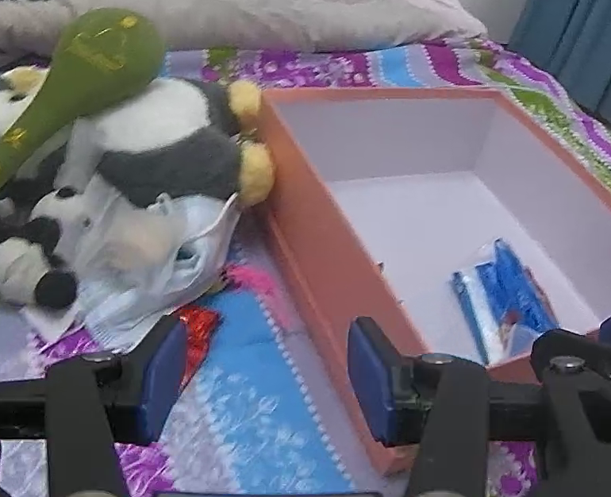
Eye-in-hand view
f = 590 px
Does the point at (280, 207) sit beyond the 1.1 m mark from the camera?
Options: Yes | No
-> No
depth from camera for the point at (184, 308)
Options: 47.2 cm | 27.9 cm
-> 47.2 cm
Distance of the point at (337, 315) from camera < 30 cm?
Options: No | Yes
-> No
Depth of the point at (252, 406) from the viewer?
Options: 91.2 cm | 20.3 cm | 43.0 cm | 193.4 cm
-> 43.0 cm
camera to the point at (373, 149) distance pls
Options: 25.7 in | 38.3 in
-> 25.7 in
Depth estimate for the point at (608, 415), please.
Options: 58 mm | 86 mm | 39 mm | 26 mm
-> 86 mm
